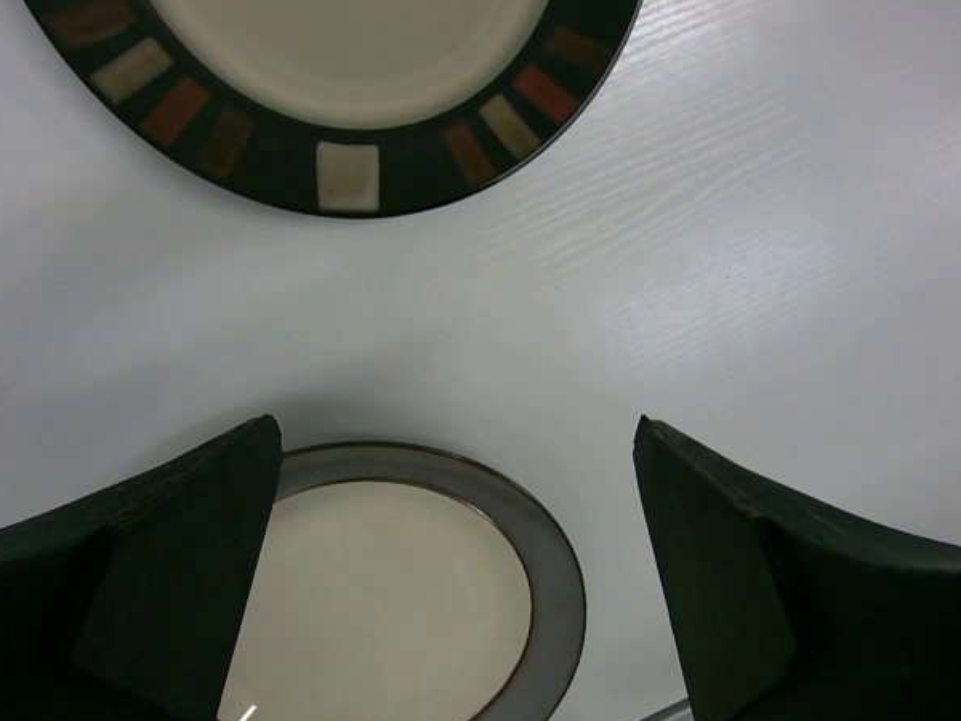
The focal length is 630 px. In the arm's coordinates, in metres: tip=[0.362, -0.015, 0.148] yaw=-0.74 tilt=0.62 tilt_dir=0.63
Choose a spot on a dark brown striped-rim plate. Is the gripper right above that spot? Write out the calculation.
Dark brown striped-rim plate: pixel (287, 162)
Spot straight below the gripper: (423, 316)
Error right in the image: about -0.051 m
Error up in the image: about 0.066 m
Image right, in the arm's axes = (cos(yaw), sin(yaw)) = (cos(-0.74), sin(-0.74)) = (0.738, -0.674)
Image up, in the arm's axes = (-sin(yaw), cos(yaw)) = (0.674, 0.738)
Move = error right * image right + error up * image up = -0.051 * (0.738, -0.674) + 0.066 * (0.674, 0.738) = (0.007, 0.083) m
Goal = tip + move = (0.362, -0.015) + (0.007, 0.083) = (0.369, 0.068) m
Length of the move = sqrt(0.007^2 + 0.083^2) = 0.083 m
Lined up (within 0.02 m)? 0.083 >= 0.02, so no
